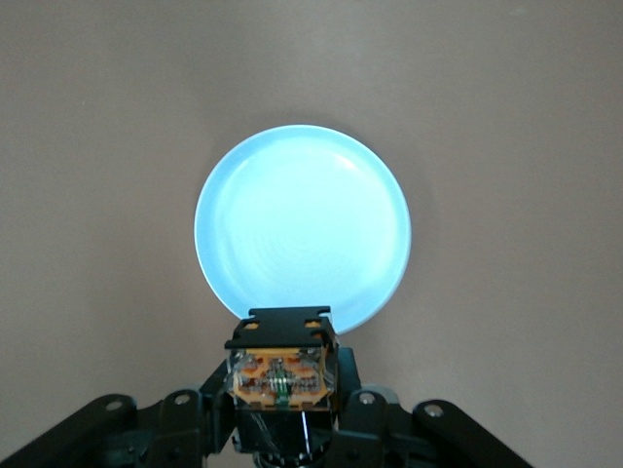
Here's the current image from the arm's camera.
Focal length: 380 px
**Question:** Which is at less depth: the surface at (433, 406) or the blue plate located at (303, 239)?
**Answer:** The surface at (433, 406).

**Question:** Which is at less depth: the surface at (302, 445) or the surface at (600, 361)?
**Answer:** The surface at (302, 445).

**Question:** Quick one: depth of the surface at (259, 270)?
**Answer:** 34.8 cm.

